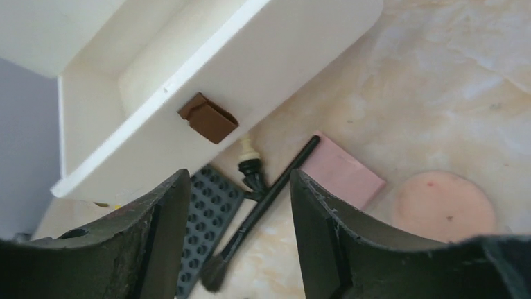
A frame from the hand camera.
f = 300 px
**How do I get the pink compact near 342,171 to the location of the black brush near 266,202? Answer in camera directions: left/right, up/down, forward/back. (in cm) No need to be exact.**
6 cm left / 3 cm down / 2 cm forward

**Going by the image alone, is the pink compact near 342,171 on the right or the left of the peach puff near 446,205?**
Left

